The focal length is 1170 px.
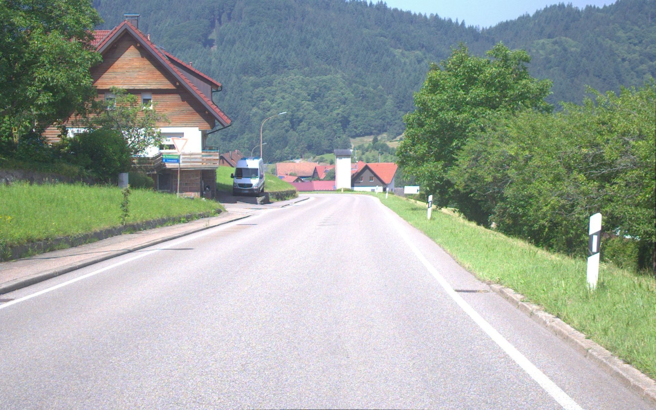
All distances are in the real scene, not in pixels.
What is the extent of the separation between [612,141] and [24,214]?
14343mm

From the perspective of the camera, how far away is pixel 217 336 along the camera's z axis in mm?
11741

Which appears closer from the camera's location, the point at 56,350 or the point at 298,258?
the point at 56,350

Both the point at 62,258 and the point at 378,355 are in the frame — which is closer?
the point at 378,355

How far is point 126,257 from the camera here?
79.6 ft

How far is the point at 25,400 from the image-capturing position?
27.2 ft

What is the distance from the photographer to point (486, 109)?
181 ft

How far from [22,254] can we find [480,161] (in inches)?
1213

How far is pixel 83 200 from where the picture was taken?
32386 millimetres

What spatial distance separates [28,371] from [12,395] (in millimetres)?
1045

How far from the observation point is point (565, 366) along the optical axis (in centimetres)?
990

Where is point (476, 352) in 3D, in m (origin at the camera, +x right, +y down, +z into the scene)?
(1.38, 1.37, 10.70)

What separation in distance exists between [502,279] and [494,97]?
127ft

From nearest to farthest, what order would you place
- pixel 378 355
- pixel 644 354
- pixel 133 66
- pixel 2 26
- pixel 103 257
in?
pixel 644 354, pixel 378 355, pixel 103 257, pixel 2 26, pixel 133 66

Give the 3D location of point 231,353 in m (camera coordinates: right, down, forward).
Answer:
(-0.85, 1.37, 10.52)

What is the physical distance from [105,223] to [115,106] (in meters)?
35.2

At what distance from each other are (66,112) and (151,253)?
38.9 metres

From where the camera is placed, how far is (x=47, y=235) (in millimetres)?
24469

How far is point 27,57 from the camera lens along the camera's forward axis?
188 feet

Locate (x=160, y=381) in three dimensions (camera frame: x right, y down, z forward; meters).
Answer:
(-1.28, 1.39, 9.07)

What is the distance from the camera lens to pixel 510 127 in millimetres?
49057

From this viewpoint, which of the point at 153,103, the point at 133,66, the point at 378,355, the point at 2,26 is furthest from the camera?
the point at 133,66

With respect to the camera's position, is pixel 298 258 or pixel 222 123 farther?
pixel 222 123
